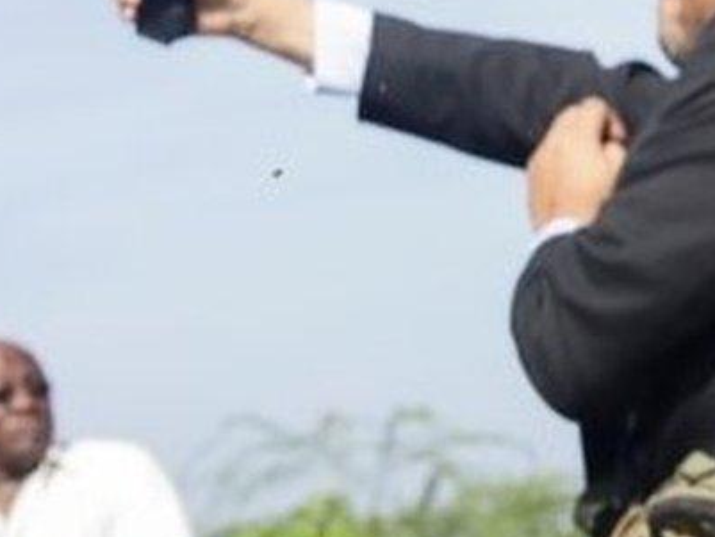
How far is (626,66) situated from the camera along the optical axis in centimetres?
637

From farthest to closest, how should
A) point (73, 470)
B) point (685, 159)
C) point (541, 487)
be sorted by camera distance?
point (541, 487) → point (73, 470) → point (685, 159)

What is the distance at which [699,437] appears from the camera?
5.73 meters

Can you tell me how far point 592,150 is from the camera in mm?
6010

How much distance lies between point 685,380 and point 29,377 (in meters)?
5.73

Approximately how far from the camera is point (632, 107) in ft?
20.6

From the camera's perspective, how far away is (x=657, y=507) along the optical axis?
224 inches

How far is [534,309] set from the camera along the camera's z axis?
577cm

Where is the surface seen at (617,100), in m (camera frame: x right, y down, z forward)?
(0.34, -0.22, 6.29)

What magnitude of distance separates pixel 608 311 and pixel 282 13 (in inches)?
42.6

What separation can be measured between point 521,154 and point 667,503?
0.87 meters

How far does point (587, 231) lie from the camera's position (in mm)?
5728

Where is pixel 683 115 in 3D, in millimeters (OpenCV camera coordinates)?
(387, -182, 5729)

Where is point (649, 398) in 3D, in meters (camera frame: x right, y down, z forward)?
(0.35, 0.16, 5.78)

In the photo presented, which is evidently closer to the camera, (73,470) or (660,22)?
(660,22)

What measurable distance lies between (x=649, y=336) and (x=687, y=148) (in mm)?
228

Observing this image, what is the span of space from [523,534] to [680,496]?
31.3 ft

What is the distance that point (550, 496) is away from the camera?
15.3m

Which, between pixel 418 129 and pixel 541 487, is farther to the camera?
pixel 541 487

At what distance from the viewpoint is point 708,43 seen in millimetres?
5773

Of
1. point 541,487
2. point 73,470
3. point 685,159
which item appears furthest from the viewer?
point 541,487

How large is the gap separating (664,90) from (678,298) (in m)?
0.63

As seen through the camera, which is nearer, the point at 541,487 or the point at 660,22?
the point at 660,22
